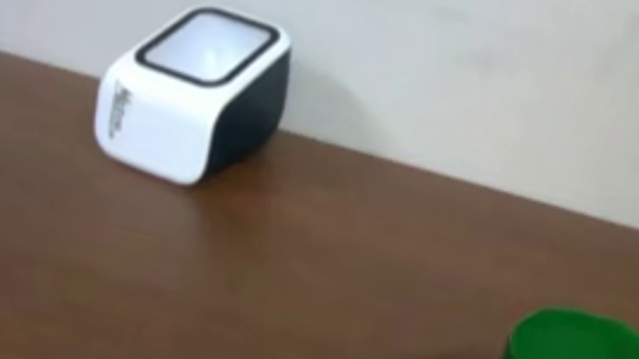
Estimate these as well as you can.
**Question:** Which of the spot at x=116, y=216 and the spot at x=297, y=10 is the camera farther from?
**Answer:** The spot at x=297, y=10, by depth.

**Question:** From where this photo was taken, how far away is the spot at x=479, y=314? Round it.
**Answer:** It's roughly 45 cm from the lens.

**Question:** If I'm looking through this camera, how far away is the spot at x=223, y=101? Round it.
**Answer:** 53 cm from the camera.

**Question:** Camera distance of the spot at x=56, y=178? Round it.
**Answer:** About 54 cm from the camera.

